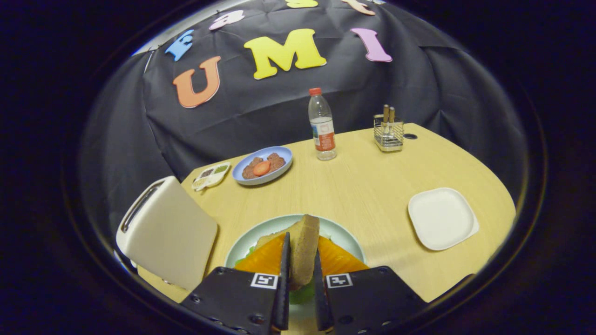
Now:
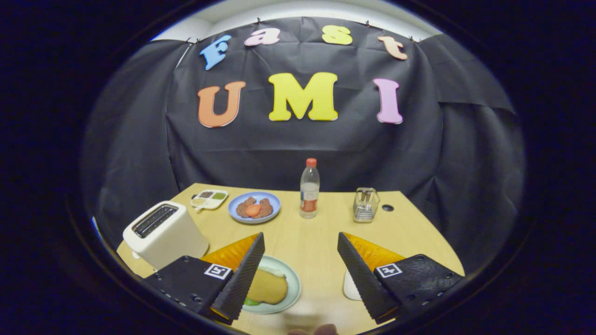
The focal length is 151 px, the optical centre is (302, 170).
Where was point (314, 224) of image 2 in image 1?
[339, 164]
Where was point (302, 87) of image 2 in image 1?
[282, 44]
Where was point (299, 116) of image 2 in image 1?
[286, 68]
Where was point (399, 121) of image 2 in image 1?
[389, 59]
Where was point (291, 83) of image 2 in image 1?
[268, 43]
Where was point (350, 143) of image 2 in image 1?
[347, 84]
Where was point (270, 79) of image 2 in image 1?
[245, 45]
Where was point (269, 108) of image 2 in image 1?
[252, 69]
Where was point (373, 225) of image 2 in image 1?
[405, 153]
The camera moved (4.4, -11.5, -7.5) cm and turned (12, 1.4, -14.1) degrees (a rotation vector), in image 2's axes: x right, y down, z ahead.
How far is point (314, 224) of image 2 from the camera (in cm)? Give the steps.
Same point in image 1: (339, 164)
Lens distortion: too large to triangulate
Estimated depth ≈ 47.5 cm
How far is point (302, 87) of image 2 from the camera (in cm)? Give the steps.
Same point in image 1: (282, 44)
Lens distortion: too large to triangulate
Estimated depth ≈ 66.6 cm
